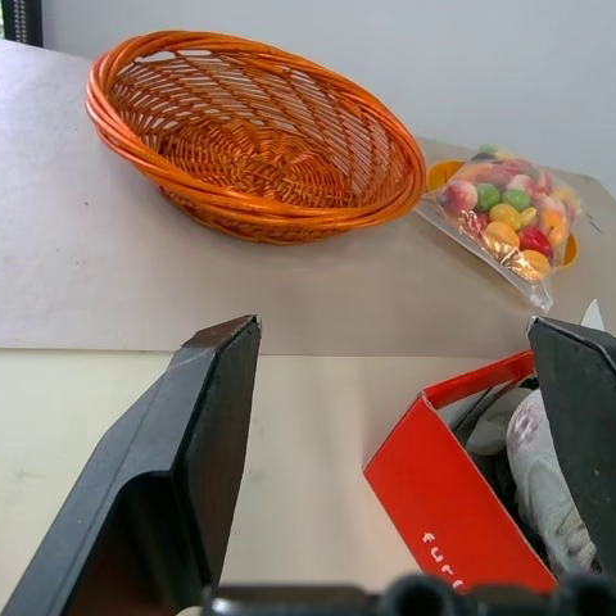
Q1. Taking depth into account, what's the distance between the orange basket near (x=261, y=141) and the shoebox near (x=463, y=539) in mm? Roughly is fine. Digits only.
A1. 344

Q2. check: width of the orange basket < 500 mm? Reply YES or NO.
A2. YES

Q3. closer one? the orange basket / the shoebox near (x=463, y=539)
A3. shoebox

